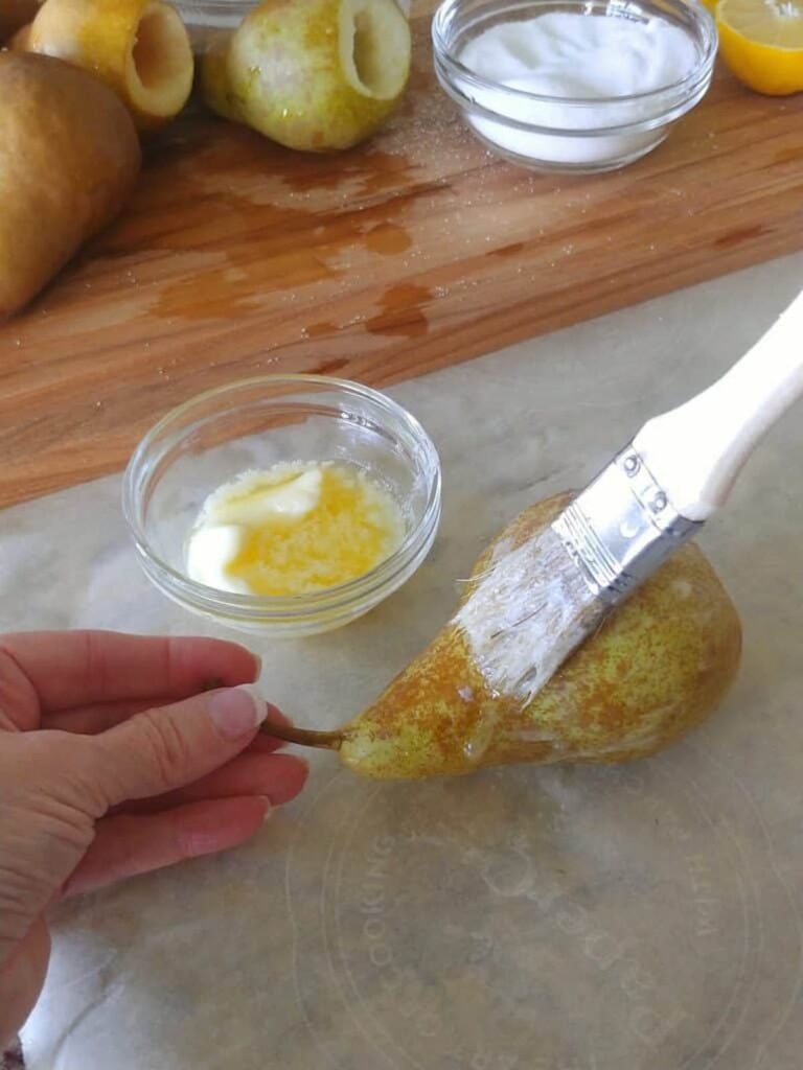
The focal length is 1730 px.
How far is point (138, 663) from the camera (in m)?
0.451
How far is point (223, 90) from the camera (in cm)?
61.3
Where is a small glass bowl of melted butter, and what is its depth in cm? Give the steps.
Position in the image: (283, 502)
Opposite edges: (125, 517), (440, 487)
Apparent span = √((440 - 125)² + (517 - 487)²) = 316 px
Physical span ≈ 9.2 cm
Distance = focal length · physical span / apparent span = 1730 · 9.2 / 316 = 50.4 cm
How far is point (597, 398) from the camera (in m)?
0.573
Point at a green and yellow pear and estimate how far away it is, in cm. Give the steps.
Position in the image: (579, 700)
Opposite edges: (310, 742), (740, 626)
Apparent span = √((740 - 310)² + (742 - 626)²) = 445 px
Physical span ≈ 11.2 cm
Distance = focal length · physical span / apparent span = 1730 · 11.2 / 445 = 43.5 cm
